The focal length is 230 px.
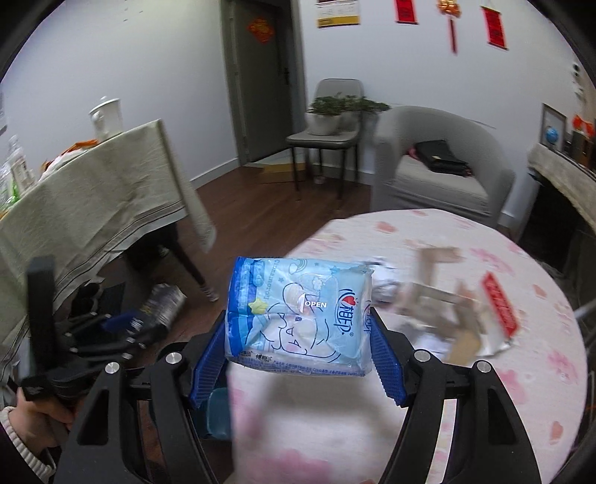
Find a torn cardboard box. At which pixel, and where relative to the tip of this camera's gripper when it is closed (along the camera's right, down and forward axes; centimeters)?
(426, 268), offset (16.3, -1.5, 12.8)

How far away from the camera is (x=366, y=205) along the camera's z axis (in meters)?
1.427

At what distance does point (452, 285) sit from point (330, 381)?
0.186 m

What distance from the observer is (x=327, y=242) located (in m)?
0.307

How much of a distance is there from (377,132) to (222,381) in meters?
1.150

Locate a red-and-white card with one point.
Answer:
(499, 302)

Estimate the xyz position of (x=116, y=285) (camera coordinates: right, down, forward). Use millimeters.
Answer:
(-1046, 195, 1005)

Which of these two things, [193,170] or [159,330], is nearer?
[159,330]

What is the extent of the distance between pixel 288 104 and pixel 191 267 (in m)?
2.540

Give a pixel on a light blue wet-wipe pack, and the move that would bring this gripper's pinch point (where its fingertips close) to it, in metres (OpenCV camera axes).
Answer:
(298,309), offset (-0.001, -0.010, -0.029)

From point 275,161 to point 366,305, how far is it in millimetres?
2401

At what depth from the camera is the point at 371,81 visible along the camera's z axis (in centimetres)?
117.9

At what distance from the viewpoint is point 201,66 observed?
140.7cm

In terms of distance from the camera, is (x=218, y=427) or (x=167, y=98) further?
(x=167, y=98)

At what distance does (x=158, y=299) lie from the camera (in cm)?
21.9

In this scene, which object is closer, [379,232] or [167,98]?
[379,232]

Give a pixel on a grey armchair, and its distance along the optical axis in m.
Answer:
(440,168), 0.931 m

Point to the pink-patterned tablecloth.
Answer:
(534, 397)

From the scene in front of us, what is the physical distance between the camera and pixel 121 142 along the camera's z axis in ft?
1.249

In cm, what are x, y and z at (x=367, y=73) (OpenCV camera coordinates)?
(47.6, -121.6, 115.8)

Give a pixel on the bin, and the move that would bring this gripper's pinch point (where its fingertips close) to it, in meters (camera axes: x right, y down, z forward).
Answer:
(216, 413), offset (-0.247, 0.459, 0.407)

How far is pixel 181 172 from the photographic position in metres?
0.543

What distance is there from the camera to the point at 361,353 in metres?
0.093
